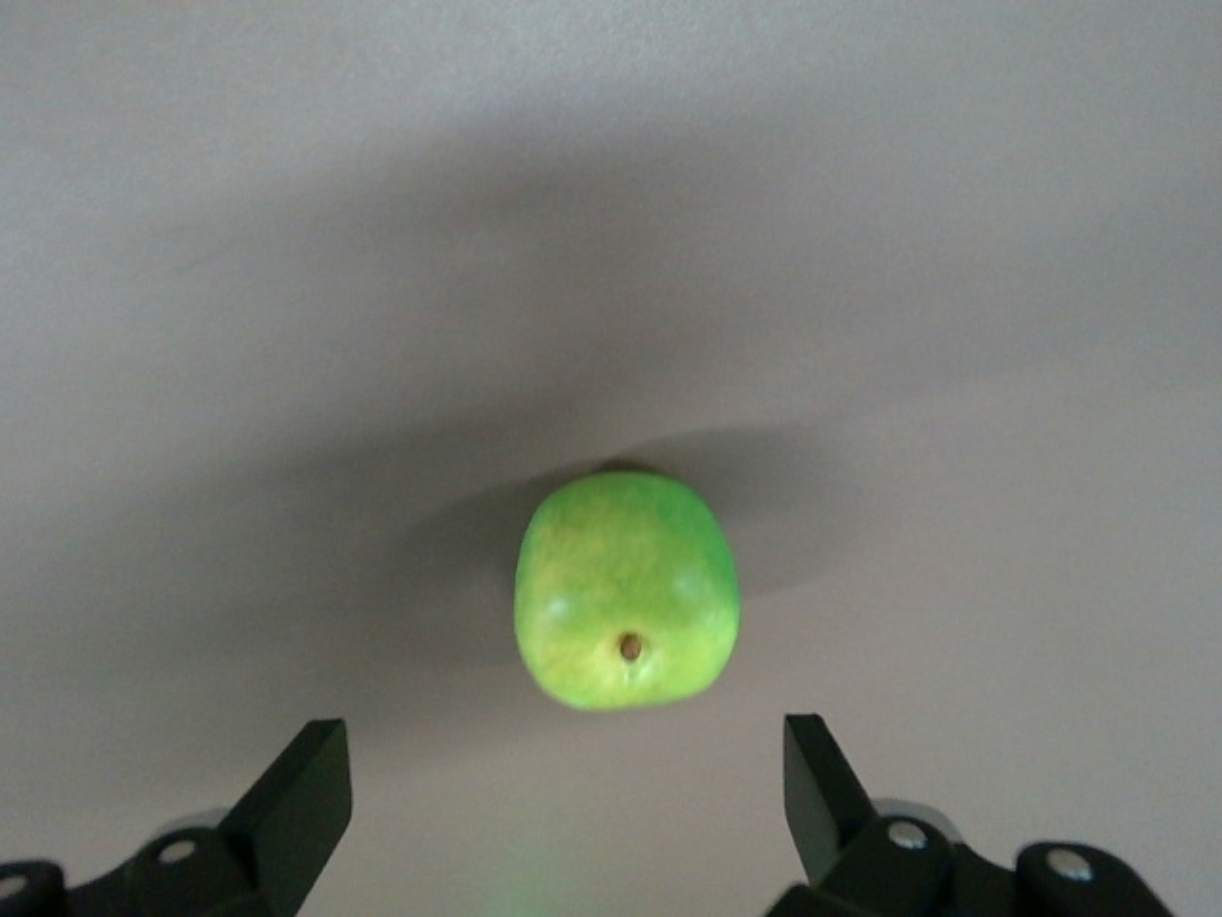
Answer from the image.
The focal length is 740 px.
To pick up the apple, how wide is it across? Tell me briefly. The span of the apple from edge to edge is 7.5 centimetres.
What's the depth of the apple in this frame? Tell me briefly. The depth of the apple is 23.3 centimetres.
